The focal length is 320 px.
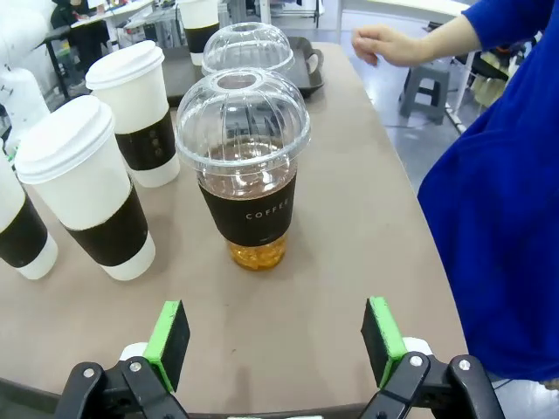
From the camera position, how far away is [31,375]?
8.46 inches

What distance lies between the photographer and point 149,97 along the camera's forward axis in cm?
29.1

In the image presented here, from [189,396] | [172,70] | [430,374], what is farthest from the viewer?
[172,70]

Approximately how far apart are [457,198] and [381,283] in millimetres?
178

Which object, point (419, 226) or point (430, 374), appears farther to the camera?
point (419, 226)

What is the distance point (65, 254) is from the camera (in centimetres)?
31.4

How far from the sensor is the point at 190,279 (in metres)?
0.293

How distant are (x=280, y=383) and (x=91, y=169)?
0.213 meters

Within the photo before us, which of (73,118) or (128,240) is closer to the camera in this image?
(73,118)

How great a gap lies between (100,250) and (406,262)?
28.9cm

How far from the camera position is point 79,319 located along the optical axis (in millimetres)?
262

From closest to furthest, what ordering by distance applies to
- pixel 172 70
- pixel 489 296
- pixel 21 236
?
pixel 21 236 < pixel 489 296 < pixel 172 70

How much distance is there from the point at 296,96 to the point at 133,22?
100.41 inches

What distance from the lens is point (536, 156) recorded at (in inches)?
8.94

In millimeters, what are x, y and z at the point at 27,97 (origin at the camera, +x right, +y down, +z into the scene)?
(-619, -298, 556)

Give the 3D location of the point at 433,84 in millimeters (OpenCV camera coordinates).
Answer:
(1146, -1007, 2028)

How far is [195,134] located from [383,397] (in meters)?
0.167

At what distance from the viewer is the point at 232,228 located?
0.782ft

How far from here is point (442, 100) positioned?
6.221ft

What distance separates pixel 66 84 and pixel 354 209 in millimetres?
3596

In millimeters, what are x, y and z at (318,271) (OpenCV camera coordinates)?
(36, 50, 296)

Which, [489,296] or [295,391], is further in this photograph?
[489,296]

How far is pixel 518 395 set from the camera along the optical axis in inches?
33.72
